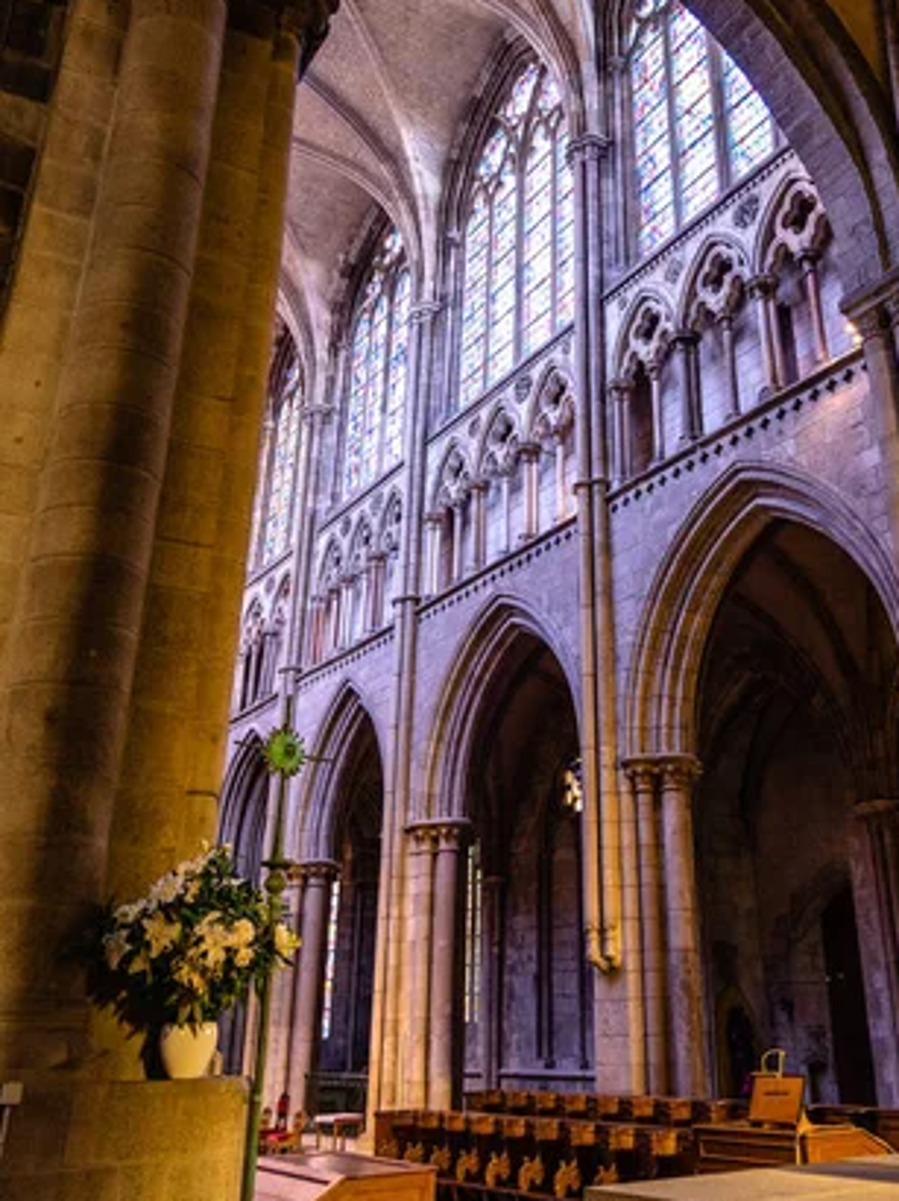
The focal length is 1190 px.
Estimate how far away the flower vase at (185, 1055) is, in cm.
390.4
